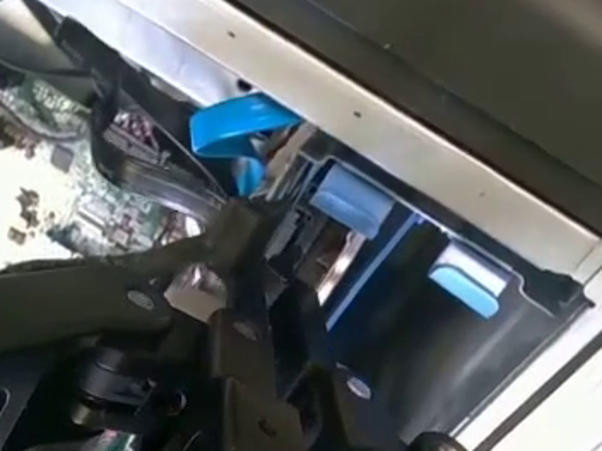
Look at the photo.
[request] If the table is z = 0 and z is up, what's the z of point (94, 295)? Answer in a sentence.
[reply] Relative to the table, the height of point (94, 295) is 21.4 centimetres.
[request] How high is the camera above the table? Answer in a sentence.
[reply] The lens's height over the table is 29.6 centimetres.
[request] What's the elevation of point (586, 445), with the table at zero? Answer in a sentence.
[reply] Measured up from the table, point (586, 445) is at 0.0 centimetres.
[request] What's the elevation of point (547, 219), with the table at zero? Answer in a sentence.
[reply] Relative to the table, the height of point (547, 219) is 16.4 centimetres.
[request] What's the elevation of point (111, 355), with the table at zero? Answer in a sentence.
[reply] Measured up from the table, point (111, 355) is at 21.8 centimetres.
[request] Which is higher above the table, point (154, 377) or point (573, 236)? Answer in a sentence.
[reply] Of point (154, 377) and point (573, 236), point (154, 377) is higher.
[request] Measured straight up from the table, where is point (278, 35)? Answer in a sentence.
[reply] Relative to the table, the height of point (278, 35) is 16.4 centimetres.
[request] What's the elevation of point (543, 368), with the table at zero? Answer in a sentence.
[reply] Measured up from the table, point (543, 368) is at 16.3 centimetres.
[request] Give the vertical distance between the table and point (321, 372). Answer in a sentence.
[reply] Point (321, 372) is 19.1 centimetres above the table.
